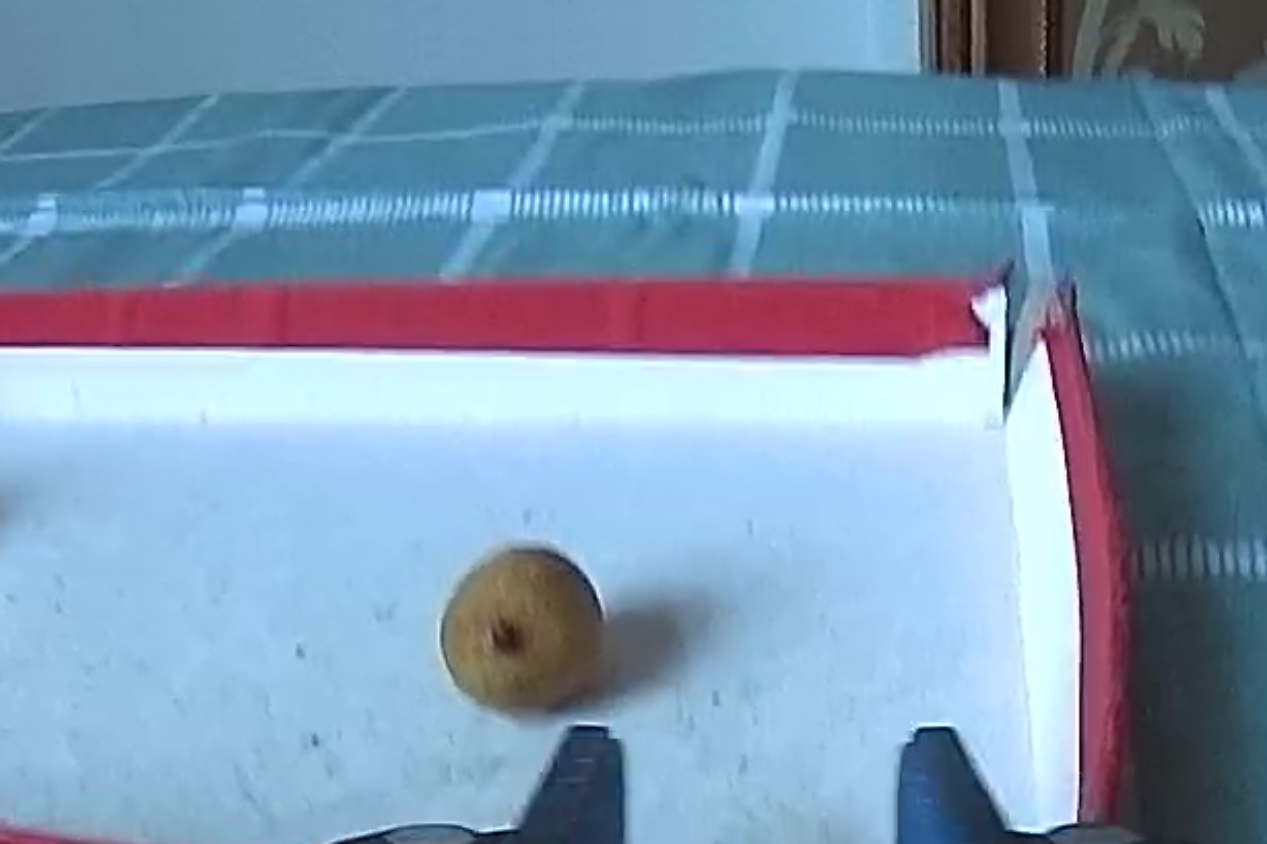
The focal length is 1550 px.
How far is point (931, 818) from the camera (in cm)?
11.2
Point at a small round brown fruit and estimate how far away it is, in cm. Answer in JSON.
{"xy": [527, 620], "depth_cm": 26.1}
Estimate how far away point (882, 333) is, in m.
0.356
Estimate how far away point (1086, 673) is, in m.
0.236
